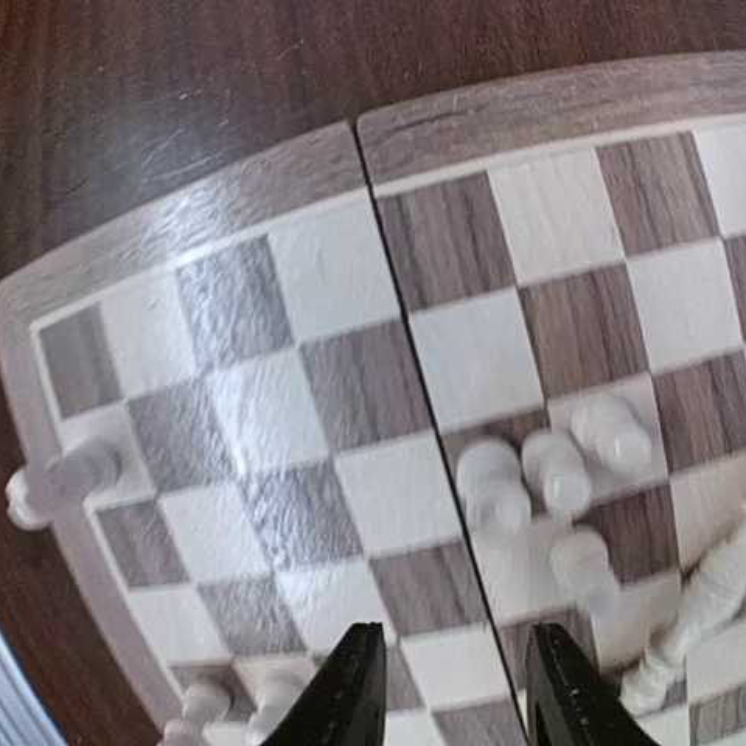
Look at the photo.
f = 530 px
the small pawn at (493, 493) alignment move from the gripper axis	0.01 m right and 0.01 m up
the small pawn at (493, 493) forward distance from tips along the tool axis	0.05 m
